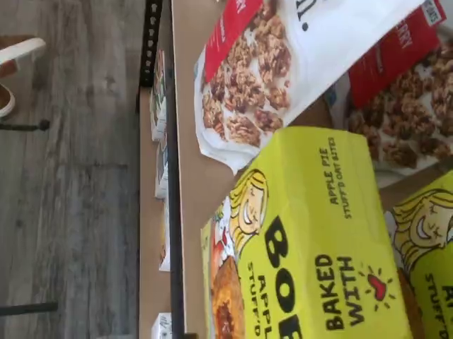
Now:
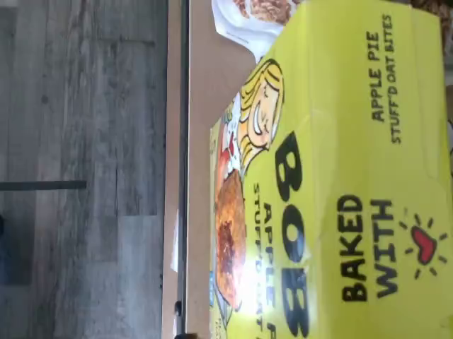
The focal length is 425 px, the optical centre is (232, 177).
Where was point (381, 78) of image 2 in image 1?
[332, 177]
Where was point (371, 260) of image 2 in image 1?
[343, 299]
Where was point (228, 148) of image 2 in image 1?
[221, 240]
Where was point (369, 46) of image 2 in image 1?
[322, 157]
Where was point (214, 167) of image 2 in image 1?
[208, 259]
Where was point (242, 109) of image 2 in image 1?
[232, 207]
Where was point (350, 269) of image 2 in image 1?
[329, 306]
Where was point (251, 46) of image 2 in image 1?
[229, 162]
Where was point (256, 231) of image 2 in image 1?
[253, 301]
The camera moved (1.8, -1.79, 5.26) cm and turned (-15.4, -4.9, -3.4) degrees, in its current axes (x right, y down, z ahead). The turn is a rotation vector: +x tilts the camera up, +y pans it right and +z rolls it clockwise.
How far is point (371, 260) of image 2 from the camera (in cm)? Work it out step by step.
Match in image 1: (343, 299)
Lens distortion: small
With the camera's turn undone = (343, 299) rotated by (15.4, 4.9, 3.4) degrees = (373, 190)
Shift in y = 190 - 260 = -70 px
Pixels from centre = 190 - 177 = 13 px
Depth = (focal length * move down - pixels from centre * move ahead) / shift = (425 * (-1.79) - 13 * 5.26) / (-70) = (-760.75 - 68.38) / (-70) = -829.13 / (-70) = 11.8 cm
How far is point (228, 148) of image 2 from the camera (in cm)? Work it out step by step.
Match in image 1: (221, 240)
Lens distortion: small
With the camera's turn undone = (221, 240) rotated by (15.4, 4.9, 3.4) degrees = (257, 125)
Shift in x = 257 - 228 = 29 px
Pixels from centre = 257 - 232 = 25 px
Depth = (focal length * move right - pixels from centre * move ahead) / shift = (425 * 1.8 - 25 * 5.26) / 29 = (765 - 131.5) / 29 = 633.5 / 29 = 21.8 cm
